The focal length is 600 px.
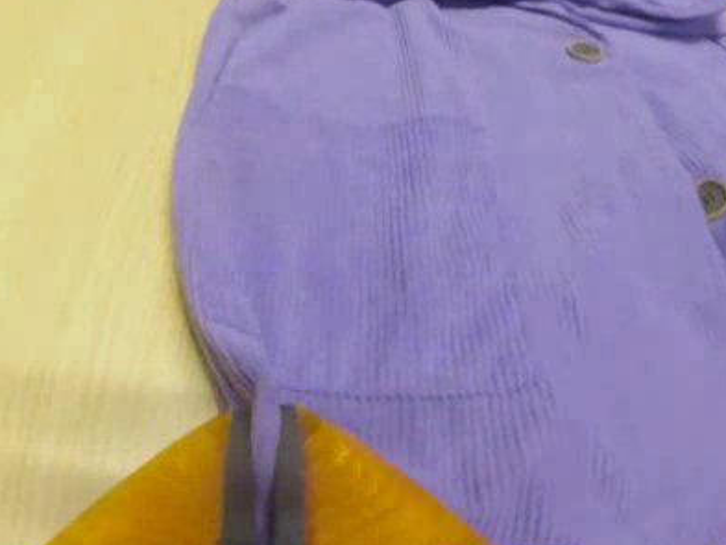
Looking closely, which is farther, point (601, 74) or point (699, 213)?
point (601, 74)

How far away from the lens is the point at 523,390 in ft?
0.647

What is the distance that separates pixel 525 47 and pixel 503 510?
289 mm

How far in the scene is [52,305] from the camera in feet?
0.628

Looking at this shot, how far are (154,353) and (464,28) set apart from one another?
0.916ft

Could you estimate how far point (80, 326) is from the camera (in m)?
0.190

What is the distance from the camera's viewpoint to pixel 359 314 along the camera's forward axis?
20.7cm

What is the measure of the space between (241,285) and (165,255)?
35 mm

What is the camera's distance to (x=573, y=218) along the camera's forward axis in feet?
0.822

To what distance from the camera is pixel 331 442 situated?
0.139m

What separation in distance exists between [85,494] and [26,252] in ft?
0.358

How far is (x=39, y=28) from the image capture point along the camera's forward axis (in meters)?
0.285

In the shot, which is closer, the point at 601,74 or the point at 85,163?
the point at 85,163

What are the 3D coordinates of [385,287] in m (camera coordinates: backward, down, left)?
(-0.216, 0.006, -0.008)

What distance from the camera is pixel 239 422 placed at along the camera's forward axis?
142 mm

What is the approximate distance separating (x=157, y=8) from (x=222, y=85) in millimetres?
112

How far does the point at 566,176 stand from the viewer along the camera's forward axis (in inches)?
10.42

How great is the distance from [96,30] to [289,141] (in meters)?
0.159

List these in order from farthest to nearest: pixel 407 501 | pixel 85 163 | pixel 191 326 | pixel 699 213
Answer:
pixel 699 213
pixel 85 163
pixel 191 326
pixel 407 501

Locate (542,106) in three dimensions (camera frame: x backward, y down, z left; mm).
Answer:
(-294, -95, -98)

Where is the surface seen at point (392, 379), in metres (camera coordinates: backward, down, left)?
(-0.193, 0.041, -0.010)

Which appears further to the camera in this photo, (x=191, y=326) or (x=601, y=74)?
(x=601, y=74)

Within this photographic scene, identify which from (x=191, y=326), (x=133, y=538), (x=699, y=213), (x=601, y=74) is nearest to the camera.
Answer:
(x=133, y=538)
